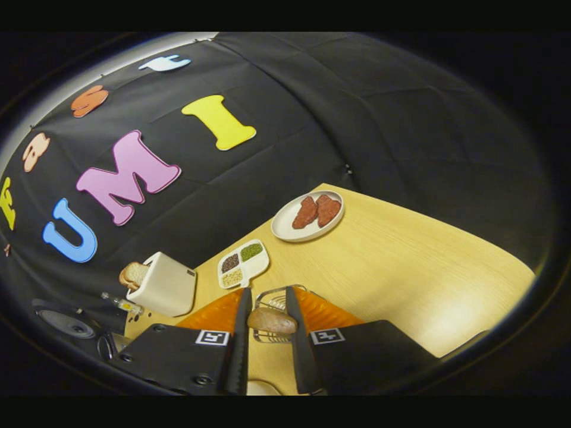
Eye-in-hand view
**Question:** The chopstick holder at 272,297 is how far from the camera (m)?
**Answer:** 0.279 m

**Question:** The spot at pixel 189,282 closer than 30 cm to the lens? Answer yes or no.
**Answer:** No

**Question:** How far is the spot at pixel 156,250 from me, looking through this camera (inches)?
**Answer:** 20.3 in

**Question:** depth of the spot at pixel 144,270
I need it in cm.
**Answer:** 33.5 cm

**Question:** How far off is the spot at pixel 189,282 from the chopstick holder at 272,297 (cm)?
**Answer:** 30.5 cm

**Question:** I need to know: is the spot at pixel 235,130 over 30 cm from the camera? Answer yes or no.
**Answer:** Yes

